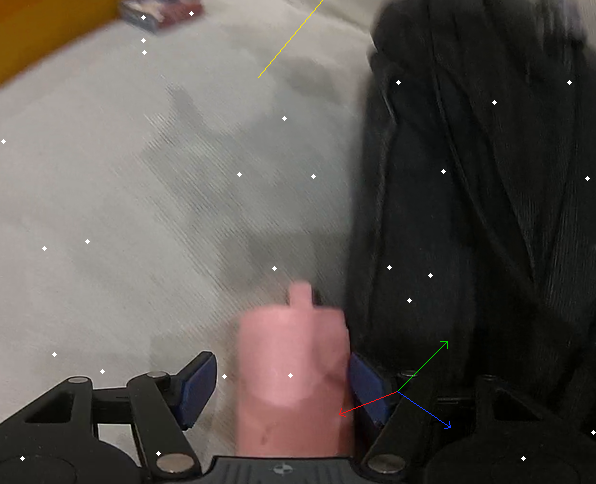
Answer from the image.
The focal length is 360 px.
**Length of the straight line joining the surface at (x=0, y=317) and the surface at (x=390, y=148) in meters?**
About 0.220 meters

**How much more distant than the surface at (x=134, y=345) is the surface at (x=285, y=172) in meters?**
About 0.056 meters

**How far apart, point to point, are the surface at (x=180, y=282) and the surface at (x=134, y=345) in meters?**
About 0.039 meters

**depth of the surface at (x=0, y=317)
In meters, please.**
About 0.144 meters

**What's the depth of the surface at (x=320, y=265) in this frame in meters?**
About 0.190 meters

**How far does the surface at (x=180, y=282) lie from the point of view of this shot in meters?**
About 0.171 meters

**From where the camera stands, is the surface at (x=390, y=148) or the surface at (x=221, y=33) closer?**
The surface at (x=390, y=148)

